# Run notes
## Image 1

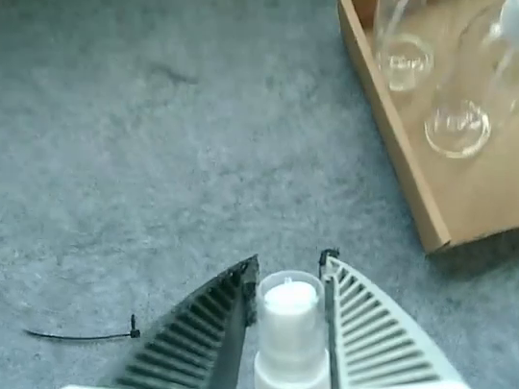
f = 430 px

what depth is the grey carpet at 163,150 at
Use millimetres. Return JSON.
{"answer_mm": 289}
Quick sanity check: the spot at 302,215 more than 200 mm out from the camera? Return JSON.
{"answer": true}
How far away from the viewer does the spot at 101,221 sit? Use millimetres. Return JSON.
{"answer_mm": 287}
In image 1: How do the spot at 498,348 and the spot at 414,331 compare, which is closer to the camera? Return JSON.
{"answer": "spot at 414,331"}
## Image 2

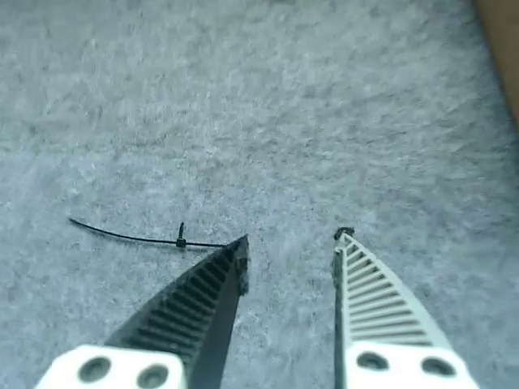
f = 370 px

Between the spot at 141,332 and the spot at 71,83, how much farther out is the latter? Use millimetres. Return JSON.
{"answer_mm": 160}
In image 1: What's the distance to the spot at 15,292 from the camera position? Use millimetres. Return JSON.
{"answer_mm": 288}
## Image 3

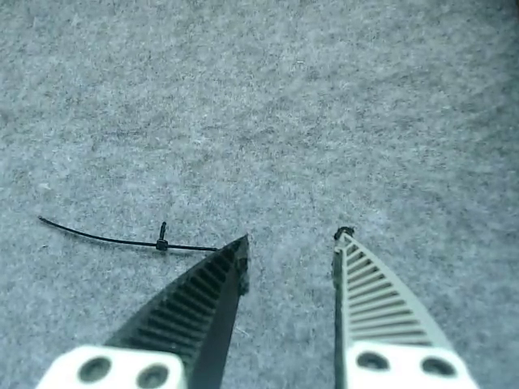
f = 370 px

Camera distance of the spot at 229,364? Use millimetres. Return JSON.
{"answer_mm": 158}
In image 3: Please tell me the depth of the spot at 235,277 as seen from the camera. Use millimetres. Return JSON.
{"answer_mm": 116}
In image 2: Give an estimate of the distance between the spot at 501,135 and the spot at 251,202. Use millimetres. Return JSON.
{"answer_mm": 132}
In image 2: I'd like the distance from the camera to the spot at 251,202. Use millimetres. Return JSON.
{"answer_mm": 201}
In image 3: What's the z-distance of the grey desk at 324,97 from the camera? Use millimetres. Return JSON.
{"answer_mm": 181}
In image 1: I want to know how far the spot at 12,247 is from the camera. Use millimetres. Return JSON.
{"answer_mm": 295}
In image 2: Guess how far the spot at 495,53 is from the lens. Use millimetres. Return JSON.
{"answer_mm": 193}
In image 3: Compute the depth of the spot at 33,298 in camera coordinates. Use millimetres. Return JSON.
{"answer_mm": 185}
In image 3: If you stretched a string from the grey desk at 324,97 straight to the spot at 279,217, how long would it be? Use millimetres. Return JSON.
{"answer_mm": 64}
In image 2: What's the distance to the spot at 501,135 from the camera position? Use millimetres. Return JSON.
{"answer_mm": 185}
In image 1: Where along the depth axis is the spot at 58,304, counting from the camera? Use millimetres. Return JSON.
{"answer_mm": 281}
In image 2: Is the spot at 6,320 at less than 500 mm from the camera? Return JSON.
{"answer": true}
